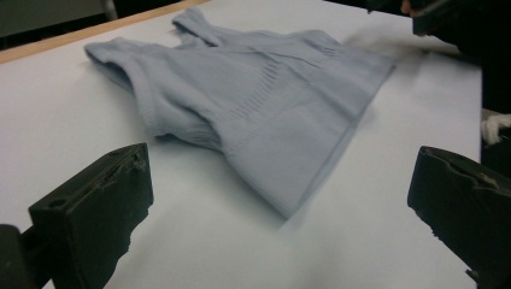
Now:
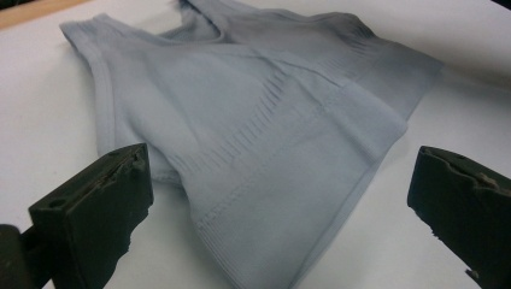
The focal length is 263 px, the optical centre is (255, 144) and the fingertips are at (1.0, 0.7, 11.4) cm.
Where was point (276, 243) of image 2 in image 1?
[288, 168]
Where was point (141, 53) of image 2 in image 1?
[163, 54]
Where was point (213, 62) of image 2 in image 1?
[221, 56]
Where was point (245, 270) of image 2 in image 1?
[269, 183]
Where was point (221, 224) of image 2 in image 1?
[246, 152]
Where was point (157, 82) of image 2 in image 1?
[178, 72]
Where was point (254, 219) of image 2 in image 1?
[270, 152]
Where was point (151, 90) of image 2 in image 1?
[176, 76]
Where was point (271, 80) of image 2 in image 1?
[267, 67]
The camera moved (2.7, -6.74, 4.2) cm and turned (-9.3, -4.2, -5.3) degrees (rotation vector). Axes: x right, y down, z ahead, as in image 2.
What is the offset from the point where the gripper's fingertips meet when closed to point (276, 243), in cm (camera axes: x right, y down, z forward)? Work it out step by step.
In image 1: (288, 168)
Lens distortion: small
Corrected for the turn = (288, 168) rotated by (9.3, 4.2, 5.3) degrees = (307, 129)
Disparity in y = 129 - 243 = -114 px
Pixels from centre = 129 - 144 = -15 px
Depth = (focal length * move down - pixels from centre * move ahead) / disparity = (263 * (-6.74) - (-15) * 4.2) / (-114) = (-1772.62 - (-63)) / (-114) = -1709.62 / (-114) = 15.0 cm
Right of the camera = (x - centre x) * depth / focal length = (276 - 255) * 15.0 / 263 = 1.2 cm
Down from the camera = (y - centre y) * depth / focal length = (243 - 144) * 15.0 / 263 = 5.6 cm
From the fingertips = (right, down, depth) - fingertips = (1.2, 5.6, 15.0) - (1.0, 0.7, 11.4) = (0.2, 4.9, 3.6) cm
Between the fingers? no
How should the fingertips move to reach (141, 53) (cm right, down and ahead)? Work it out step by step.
In image 1: (163, 54)
Lens distortion: small
Corrected for the turn = (163, 54) rotated by (9.3, 4.2, 5.3) degrees = (189, -2)
Disparity in y = -2 - 53 = -55 px
Pixels from centre = -2 - 144 = -146 px
Depth = (focal length * move down - pixels from centre * move ahead) / disparity = (263 * (-6.74) - (-146) * 4.2) / (-55) = (-1772.62 - (-613.2)) / (-55) = -1159.42 / (-55) = 21.1 cm
Right of the camera = (x - centre x) * depth / focal length = (141 - 255) * 21.1 / 263 = -9.1 cm
Down from the camera = (y - centre y) * depth / focal length = (53 - 144) * 21.1 / 263 = -7.3 cm
From the fingertips = (right, down, depth) - fingertips = (-9.1, -7.3, 21.1) - (1.0, 0.7, 11.4) = (-10.1, -8.0, 9.7) cm
Between the fingers? no
